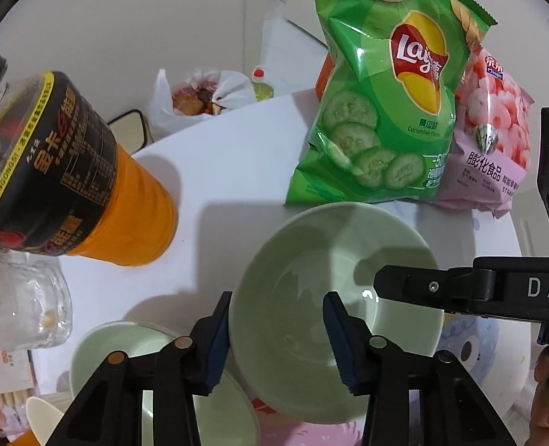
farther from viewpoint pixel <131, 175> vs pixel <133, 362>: pixel <131, 175>
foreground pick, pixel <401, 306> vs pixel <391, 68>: pixel <391, 68>
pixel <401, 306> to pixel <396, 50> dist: 151mm
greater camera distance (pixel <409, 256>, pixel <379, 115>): pixel <409, 256>
